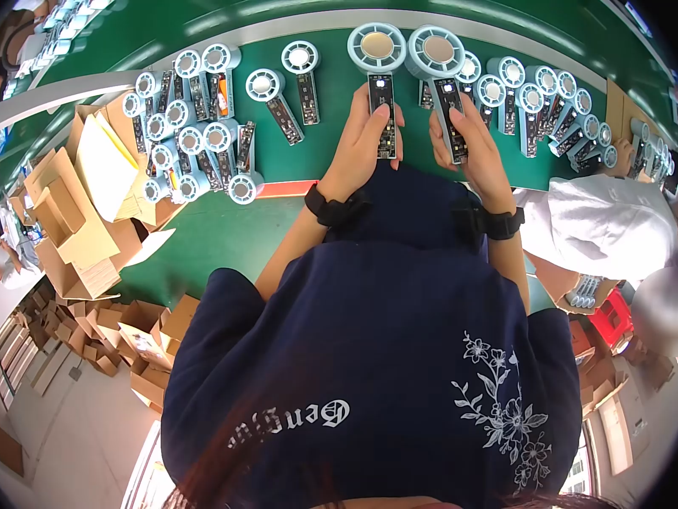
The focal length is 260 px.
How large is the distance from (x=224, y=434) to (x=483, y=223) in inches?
13.74

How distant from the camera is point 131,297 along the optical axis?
1804 millimetres

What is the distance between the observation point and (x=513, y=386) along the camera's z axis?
160mm

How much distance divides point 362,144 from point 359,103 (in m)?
0.054

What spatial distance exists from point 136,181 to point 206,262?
3.455 feet

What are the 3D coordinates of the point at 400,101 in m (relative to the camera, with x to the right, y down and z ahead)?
(0.114, -0.270, 0.393)

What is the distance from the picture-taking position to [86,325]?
1.766 m

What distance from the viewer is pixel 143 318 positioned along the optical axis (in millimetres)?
1841

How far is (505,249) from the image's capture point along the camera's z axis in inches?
10.88

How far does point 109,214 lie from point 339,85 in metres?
0.728

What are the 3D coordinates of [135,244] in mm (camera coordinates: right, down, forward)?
(-993, -50, 983)

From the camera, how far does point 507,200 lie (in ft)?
0.795

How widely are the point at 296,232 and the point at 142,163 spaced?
19.45 inches

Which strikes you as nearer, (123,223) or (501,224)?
(501,224)

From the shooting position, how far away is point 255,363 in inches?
6.76

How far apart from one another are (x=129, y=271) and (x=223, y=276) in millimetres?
2009

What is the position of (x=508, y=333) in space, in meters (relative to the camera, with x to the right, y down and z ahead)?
(0.158, 0.072, 0.195)

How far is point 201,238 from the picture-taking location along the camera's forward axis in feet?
4.708

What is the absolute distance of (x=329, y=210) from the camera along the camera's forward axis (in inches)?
11.76
